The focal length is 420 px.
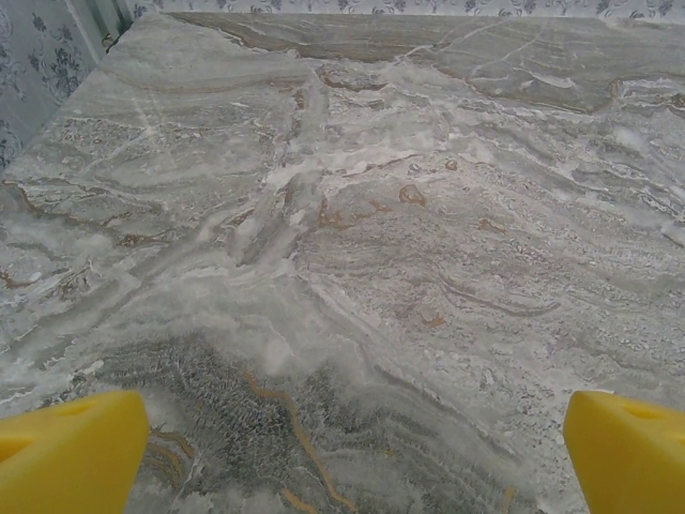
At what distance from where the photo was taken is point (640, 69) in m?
0.296

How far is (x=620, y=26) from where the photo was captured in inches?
13.30

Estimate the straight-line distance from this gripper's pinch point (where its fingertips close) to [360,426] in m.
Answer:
0.064

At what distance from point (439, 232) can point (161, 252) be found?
5.35 inches

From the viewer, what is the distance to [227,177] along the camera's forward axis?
0.236 meters

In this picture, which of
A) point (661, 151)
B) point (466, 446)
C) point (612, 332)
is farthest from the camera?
point (661, 151)

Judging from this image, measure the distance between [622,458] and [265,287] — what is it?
5.71 inches

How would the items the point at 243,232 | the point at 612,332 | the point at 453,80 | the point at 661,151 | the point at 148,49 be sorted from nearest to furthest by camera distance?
1. the point at 612,332
2. the point at 243,232
3. the point at 661,151
4. the point at 453,80
5. the point at 148,49

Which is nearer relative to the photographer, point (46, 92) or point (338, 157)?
point (338, 157)

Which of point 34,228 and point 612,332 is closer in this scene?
point 612,332

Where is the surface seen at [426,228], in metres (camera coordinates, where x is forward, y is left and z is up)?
(0.209, -0.039, 0.014)

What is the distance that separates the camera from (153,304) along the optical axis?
18.5 centimetres

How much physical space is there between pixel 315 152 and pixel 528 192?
0.396 feet

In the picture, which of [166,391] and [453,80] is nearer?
[166,391]

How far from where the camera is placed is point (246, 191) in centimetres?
22.8

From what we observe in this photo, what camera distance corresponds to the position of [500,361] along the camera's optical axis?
16.5 cm

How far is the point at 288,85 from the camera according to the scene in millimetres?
293

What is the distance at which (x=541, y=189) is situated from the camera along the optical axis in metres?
0.224

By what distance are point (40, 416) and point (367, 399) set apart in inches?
4.15

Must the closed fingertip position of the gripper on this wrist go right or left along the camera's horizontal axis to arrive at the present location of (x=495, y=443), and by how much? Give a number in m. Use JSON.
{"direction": "right", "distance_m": 0.050}

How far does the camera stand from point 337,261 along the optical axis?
7.75 inches

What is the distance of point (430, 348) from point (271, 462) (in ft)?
0.240

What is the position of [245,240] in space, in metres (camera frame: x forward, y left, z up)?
(0.206, 0.050, 0.008)

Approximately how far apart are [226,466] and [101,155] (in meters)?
0.201

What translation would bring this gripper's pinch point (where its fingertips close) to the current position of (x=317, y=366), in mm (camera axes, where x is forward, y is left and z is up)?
(73, 13, -8)

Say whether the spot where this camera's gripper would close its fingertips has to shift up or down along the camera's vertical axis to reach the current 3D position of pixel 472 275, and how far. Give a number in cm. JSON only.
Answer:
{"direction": "up", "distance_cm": 2.7}

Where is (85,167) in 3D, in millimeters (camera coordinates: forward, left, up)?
(244, 154, 53)
